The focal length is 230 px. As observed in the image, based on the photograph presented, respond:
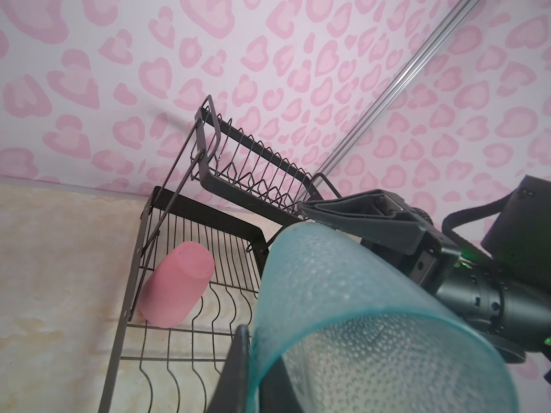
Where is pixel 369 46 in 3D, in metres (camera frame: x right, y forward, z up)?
(0.237, 0.623, 0.385)

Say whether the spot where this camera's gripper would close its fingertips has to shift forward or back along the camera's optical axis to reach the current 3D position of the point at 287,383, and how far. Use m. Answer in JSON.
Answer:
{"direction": "back", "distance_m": 0.029}

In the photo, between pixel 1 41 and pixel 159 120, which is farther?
pixel 159 120

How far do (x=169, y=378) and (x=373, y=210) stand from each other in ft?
1.063

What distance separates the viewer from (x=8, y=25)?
0.830 ft

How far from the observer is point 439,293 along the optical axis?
7.00 inches

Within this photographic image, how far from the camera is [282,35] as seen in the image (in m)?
0.474

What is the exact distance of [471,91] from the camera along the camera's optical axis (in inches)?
26.93

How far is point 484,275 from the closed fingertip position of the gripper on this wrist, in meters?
0.195

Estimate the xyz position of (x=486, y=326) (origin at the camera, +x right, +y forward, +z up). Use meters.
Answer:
(0.151, 0.184, -0.081)

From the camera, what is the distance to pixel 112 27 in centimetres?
31.3

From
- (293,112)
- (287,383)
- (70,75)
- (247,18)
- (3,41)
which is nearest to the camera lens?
(287,383)

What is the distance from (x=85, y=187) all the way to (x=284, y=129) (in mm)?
491

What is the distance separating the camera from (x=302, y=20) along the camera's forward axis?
0.478 meters

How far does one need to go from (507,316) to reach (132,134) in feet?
1.780

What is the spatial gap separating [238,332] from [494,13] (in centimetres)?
97.0

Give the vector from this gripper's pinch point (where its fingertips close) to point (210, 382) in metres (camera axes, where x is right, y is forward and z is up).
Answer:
(-0.086, 0.235, -0.189)

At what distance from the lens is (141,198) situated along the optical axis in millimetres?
499

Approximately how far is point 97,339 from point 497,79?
995mm

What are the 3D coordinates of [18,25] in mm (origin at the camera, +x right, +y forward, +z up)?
(-324, 258, 215)

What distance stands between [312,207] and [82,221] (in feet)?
1.315

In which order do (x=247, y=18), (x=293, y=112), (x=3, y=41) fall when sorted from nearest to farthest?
(x=3, y=41)
(x=247, y=18)
(x=293, y=112)

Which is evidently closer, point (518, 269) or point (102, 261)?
point (518, 269)

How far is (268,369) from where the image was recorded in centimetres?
6.8

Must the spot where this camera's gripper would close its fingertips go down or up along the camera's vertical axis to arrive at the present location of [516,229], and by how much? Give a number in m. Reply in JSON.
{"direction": "up", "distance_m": 0.036}

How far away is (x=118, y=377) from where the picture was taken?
0.264 m

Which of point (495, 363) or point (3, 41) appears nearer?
point (495, 363)
